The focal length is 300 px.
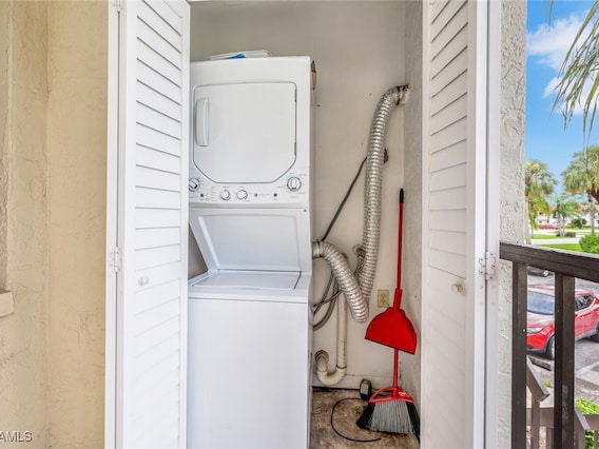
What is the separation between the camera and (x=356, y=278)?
2204mm

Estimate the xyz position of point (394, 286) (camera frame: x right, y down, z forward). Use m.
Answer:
(0.73, 0.47, 2.32)

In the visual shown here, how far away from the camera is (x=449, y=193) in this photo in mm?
1132

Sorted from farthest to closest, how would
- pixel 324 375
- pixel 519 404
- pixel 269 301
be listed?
1. pixel 324 375
2. pixel 269 301
3. pixel 519 404

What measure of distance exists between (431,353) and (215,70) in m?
1.80

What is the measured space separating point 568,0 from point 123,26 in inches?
56.0

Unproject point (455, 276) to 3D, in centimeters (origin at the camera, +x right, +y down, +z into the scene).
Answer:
(57, 19, 110)

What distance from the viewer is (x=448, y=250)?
1.15 m

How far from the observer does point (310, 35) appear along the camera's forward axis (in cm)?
234

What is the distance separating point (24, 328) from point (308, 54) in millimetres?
2455

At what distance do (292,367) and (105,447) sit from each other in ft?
2.59

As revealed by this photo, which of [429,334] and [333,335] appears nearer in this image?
[429,334]

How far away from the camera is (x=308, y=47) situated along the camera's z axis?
2.35 m

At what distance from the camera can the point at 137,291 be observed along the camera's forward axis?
1150 mm

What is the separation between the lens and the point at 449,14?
1112 mm

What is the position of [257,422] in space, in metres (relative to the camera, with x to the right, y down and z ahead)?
(-0.21, 1.00, 1.53)

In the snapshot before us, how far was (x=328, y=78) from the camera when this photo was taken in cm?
234

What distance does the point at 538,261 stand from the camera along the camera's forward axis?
2.86 ft

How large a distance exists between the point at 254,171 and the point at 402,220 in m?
1.16

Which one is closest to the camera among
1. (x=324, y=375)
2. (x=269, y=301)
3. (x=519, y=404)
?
(x=519, y=404)

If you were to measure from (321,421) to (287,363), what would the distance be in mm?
783

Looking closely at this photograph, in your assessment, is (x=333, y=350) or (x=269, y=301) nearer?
(x=269, y=301)
